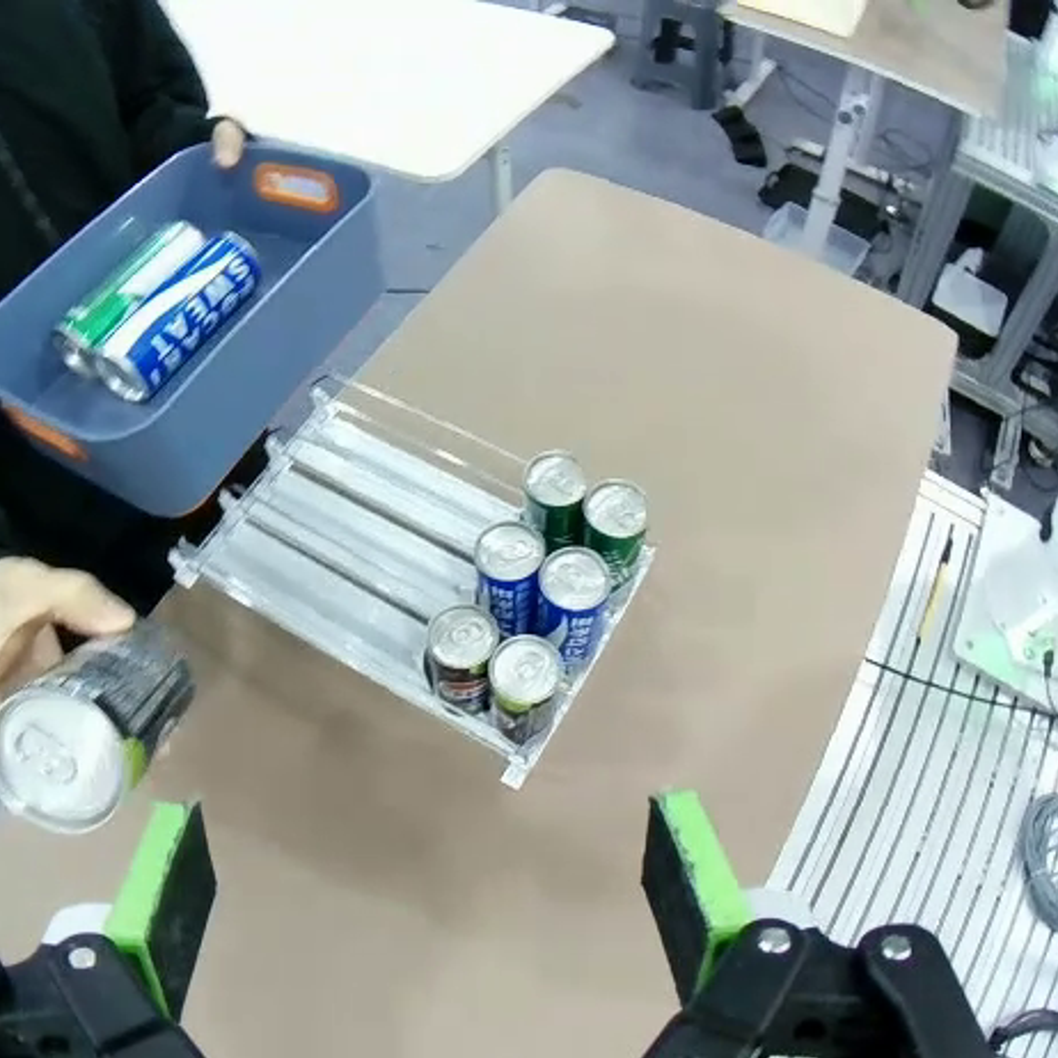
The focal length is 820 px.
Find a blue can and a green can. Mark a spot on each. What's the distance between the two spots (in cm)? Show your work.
Blue can: at (184, 314), depth ≈ 53.5 cm
Green can: at (617, 509), depth ≈ 61.0 cm
Gap across the image ≈ 33.7 cm
Depth gap = 61.0 - 53.5 = 7.5 cm
Total distance = √(gap across the image² + depth gap²) = √(33.7² + 7.5²) = 34.5 cm
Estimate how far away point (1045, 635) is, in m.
0.751
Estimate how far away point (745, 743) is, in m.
0.656
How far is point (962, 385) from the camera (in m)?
1.765
